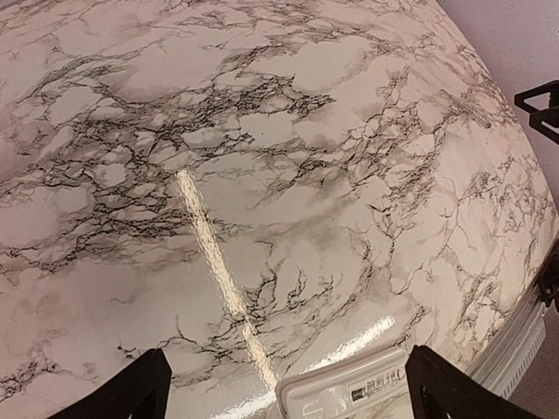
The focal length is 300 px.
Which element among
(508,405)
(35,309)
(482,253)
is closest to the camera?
(508,405)

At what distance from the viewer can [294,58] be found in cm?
33.0

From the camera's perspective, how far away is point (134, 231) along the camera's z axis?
0.222 meters

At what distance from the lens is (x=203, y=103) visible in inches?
10.78

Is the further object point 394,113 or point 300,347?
point 394,113

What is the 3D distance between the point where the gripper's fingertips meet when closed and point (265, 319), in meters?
0.151

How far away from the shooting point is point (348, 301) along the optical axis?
267 mm

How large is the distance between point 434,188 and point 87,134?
15.74 inches

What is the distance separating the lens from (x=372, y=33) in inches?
16.06

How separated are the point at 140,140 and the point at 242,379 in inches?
8.97

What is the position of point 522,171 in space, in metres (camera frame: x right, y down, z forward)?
(0.498, -0.092, 0.475)

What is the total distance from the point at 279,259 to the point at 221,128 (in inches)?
5.36

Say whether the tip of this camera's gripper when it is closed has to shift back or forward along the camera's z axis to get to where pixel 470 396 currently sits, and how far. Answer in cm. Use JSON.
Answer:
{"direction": "back", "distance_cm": 3.8}

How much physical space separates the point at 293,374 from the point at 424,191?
0.858ft

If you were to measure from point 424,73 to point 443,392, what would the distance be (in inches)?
19.74

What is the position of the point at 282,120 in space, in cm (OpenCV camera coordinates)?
(-0.3, -10.0, 29.8)

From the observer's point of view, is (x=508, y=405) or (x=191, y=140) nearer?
(x=508, y=405)

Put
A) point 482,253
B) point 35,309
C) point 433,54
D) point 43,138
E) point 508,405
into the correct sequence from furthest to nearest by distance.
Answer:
1. point 433,54
2. point 482,253
3. point 43,138
4. point 35,309
5. point 508,405

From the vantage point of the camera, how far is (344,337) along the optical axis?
0.256 m

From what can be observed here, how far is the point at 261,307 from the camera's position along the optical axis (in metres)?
0.240

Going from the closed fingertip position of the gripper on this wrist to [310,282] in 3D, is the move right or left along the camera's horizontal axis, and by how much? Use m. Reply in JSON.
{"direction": "right", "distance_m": 0.022}

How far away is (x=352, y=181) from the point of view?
30.6cm

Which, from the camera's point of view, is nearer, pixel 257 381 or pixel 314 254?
pixel 257 381

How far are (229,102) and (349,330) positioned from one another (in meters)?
0.254

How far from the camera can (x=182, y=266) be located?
0.228m

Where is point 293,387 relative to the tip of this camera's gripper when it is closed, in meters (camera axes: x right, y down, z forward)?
(0.006, 0.092, 0.127)

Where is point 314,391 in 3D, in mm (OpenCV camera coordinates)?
(24, 147, 216)
